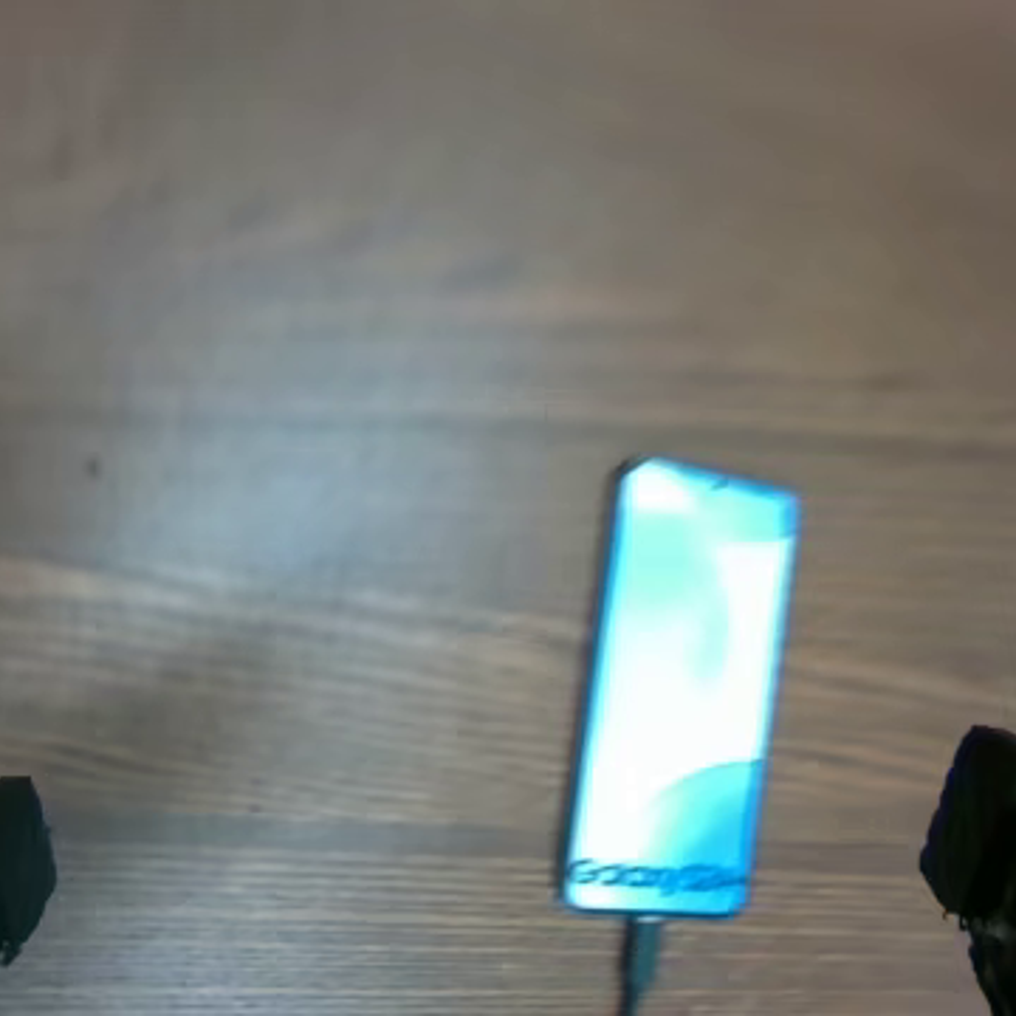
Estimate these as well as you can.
**How long is the phone in actual size?
[A] 8.5 cm
[B] 29.4 cm
[C] 4.6 cm
[D] 15.8 cm**
[D]

**What's the depth to the phone?
[A] 16.9 cm
[B] 33.2 cm**
[B]

